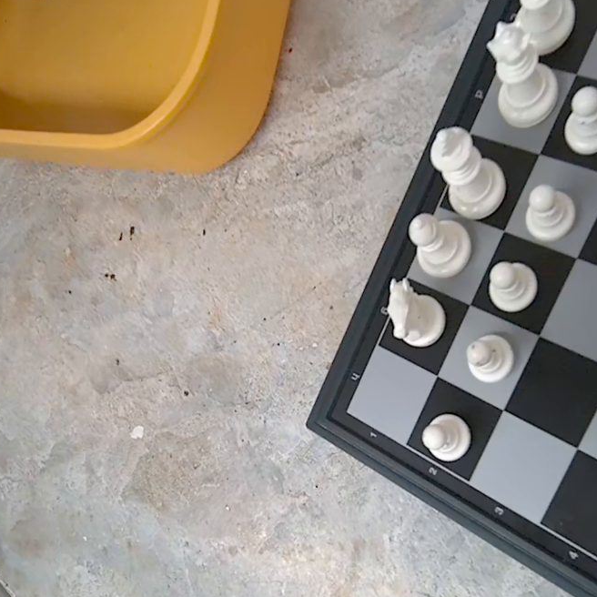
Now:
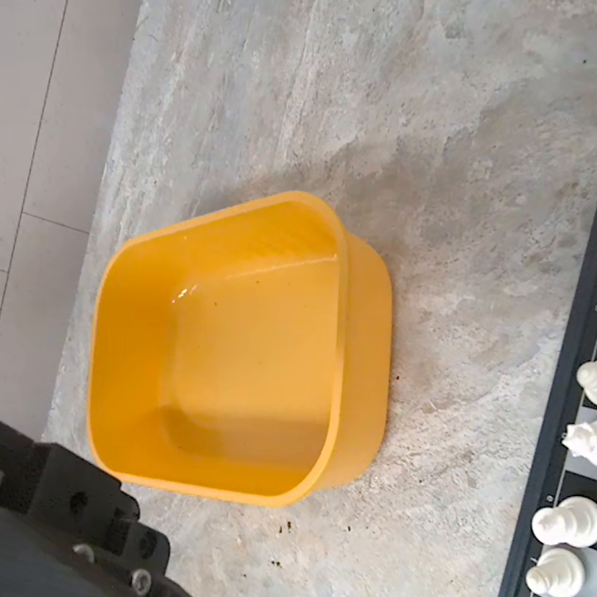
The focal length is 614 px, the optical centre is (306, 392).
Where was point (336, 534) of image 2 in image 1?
[186, 239]
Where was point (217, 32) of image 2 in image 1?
out of view
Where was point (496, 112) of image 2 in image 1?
out of view
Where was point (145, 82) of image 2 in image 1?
out of view
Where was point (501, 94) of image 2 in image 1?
out of view
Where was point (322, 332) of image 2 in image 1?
out of view
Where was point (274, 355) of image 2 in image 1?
[139, 22]
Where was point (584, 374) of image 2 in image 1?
out of view
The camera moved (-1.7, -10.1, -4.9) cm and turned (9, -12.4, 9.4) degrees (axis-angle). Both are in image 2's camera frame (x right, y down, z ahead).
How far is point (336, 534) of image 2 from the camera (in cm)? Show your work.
Match in image 1: (186, 239)
Lens distortion: small, but non-square pixels can throw off triangulation
Depth by eye: about 38.5 cm
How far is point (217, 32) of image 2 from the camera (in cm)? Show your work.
Match in image 1: out of view, so can't triangulate
Depth by eye: about 51.4 cm
